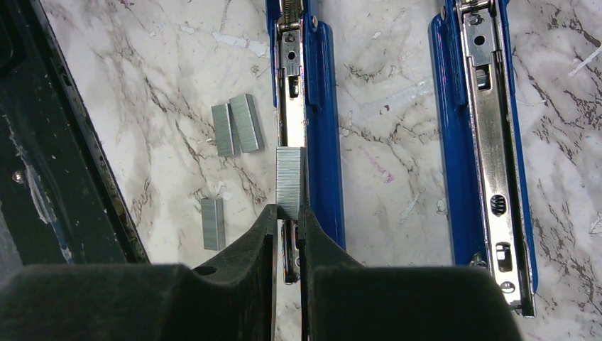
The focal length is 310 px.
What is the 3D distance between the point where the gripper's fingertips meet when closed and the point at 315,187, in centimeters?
2.8

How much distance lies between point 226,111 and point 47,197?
8.03 inches

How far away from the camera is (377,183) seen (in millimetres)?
176

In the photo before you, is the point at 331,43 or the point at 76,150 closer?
the point at 331,43

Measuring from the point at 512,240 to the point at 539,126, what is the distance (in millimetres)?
58

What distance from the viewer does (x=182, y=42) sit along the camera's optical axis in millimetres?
207

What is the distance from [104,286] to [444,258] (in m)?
0.173

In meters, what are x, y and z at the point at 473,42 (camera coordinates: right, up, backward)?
(0.073, 0.055, -0.129)

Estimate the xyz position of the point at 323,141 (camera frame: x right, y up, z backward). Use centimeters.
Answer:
(1.1, 1.7, -17.1)

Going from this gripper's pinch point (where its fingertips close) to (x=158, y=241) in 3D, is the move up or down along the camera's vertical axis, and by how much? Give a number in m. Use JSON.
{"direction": "down", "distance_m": 0.034}

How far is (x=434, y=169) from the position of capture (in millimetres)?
165

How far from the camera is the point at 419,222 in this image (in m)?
0.171

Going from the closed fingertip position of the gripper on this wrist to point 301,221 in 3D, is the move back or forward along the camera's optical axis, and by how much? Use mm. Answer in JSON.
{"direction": "back", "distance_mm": 29}

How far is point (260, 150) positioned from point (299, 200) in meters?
0.065

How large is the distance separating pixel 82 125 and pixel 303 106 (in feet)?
0.666

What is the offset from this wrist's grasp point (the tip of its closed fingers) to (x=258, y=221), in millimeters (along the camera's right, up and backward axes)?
(-12, 0, 30)

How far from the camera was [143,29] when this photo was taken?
0.216 meters

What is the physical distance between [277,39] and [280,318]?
17.5cm

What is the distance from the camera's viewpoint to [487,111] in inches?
5.17

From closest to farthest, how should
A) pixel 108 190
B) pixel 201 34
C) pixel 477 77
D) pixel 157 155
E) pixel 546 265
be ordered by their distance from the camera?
pixel 477 77, pixel 546 265, pixel 201 34, pixel 157 155, pixel 108 190

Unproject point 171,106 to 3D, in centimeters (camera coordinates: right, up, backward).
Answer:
(-9.3, 4.7, -21.6)

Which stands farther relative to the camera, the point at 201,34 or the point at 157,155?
the point at 157,155

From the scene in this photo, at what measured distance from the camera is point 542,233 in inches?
5.99

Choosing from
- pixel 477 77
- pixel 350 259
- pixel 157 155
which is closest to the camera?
pixel 350 259

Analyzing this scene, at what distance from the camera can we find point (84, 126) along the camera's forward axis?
249 mm

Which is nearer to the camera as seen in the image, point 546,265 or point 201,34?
point 546,265

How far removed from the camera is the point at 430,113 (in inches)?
6.41
